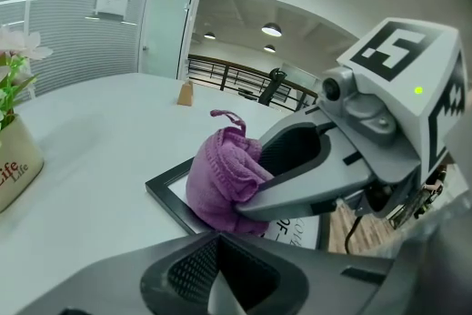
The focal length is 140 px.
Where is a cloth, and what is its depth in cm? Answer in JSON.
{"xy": [220, 183], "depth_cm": 9.8}
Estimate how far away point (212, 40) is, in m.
3.90
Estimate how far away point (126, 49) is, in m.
1.02
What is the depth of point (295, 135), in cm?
12.0
